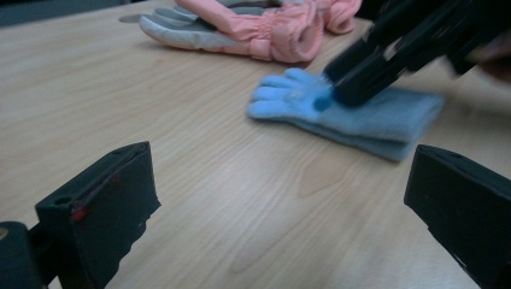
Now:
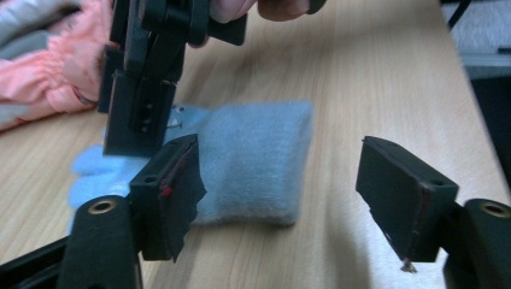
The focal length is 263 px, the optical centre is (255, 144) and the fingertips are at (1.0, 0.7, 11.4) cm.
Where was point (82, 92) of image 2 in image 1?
[274, 47]
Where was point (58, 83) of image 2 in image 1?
[263, 36]
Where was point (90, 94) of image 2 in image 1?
[278, 51]
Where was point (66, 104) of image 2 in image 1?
[259, 51]
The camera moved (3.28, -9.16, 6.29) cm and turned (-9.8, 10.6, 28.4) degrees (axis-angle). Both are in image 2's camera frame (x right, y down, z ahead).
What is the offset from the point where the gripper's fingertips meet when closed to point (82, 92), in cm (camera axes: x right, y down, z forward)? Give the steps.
Same point in image 1: (274, 47)
Lens distortion: small
Without the rotation = (274, 47) rotated by (9.8, -10.6, -28.4) degrees = (161, 6)
Shift in y = 6 − 92 = -86 px
Pixels from centre = 6 − 144 = -138 px
Depth = (focal length × move down − pixels from centre × move ahead) ÷ shift = (263 × (-9.16) − (-138) × 6.29) ÷ (-86) = (-2409.08 − (-868.02)) ÷ (-86) = -1541.06 ÷ (-86) = 17.9 cm
Right of the camera = (x − centre x) × depth ÷ focal length = (82 − 255) × 17.9 ÷ 263 = -11.8 cm
Down from the camera = (y − centre y) × depth ÷ focal length = (92 − 144) × 17.9 ÷ 263 = -3.5 cm
From the fingertips = (right, down, depth) − fingertips = (-11.8, -3.5, 17.9) − (1.0, 0.7, 11.4) = (-12.8, -4.2, 6.5) cm
Would the fingertips close on that exact spot? no
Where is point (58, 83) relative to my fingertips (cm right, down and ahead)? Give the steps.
Same point in image 1: (263, 36)
Lens distortion: small
Without the rotation = (263, 36) rotated by (9.8, -10.6, -28.4) degrees = (143, -1)
Shift in x = 143 − 58 = 85 px
Pixels from centre = 143 − 255 = -112 px
Depth = (focal length × move right − pixels from centre × move ahead) ÷ shift = (263 × 3.28 − (-112) × 6.29) ÷ 85 = (862.64 − (-704.48)) ÷ 85 = 1567.12 ÷ 85 = 18.4 cm
Right of the camera ≈ -14.0 cm
Down from the camera ≈ -4.4 cm
From the fingertips = (right, down, depth) − fingertips = (-14.0, -4.4, 18.4) − (1.0, 0.7, 11.4) = (-15.0, -5.1, 7.0) cm
Would the fingertips close on that exact spot? no
